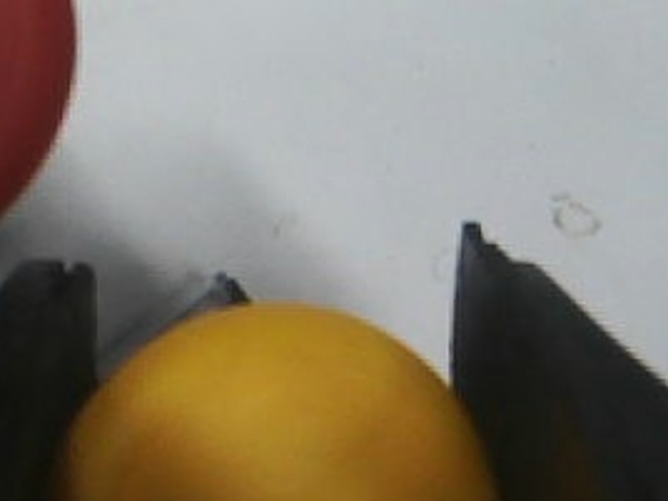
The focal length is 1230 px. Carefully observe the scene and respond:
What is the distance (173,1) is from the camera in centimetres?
17.3

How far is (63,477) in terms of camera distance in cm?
9.9

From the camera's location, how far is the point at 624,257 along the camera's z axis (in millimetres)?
204

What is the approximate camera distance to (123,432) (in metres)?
0.096

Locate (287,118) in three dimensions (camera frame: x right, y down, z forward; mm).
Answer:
(-7, -19, 181)

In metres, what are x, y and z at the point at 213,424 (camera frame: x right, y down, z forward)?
(-0.009, 0.013, 0.095)

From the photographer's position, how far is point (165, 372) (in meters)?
0.098

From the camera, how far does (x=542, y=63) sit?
198mm

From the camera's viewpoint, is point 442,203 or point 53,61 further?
point 442,203

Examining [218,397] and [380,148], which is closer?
[218,397]

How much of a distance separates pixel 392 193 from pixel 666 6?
0.199 feet

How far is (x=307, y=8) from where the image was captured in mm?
182

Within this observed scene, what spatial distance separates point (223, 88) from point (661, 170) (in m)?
0.077

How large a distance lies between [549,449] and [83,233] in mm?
94

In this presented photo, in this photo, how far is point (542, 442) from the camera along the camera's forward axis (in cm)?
9.3

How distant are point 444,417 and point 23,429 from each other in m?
0.034

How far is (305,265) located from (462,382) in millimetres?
69

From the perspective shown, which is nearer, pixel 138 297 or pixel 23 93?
pixel 23 93

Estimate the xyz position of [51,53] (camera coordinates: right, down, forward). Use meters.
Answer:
(-0.022, -0.015, 0.093)

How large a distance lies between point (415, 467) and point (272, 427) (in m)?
0.011

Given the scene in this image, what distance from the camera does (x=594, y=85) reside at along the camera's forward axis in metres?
0.202
